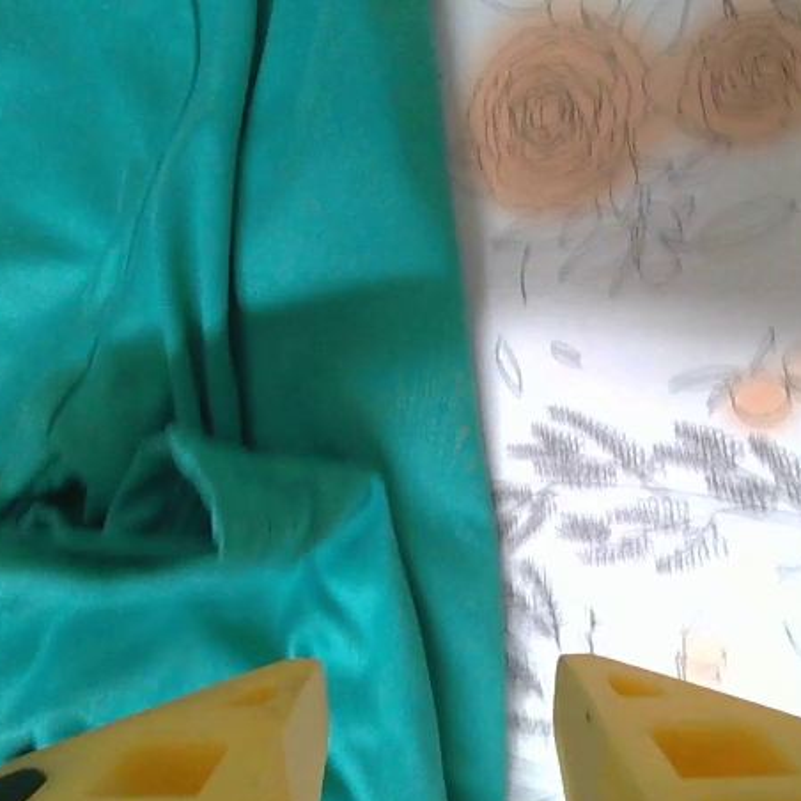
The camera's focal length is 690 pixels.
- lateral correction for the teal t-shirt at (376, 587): left
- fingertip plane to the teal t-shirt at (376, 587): 6 cm
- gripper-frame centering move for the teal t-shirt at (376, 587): 1 cm to the left, 3 cm down
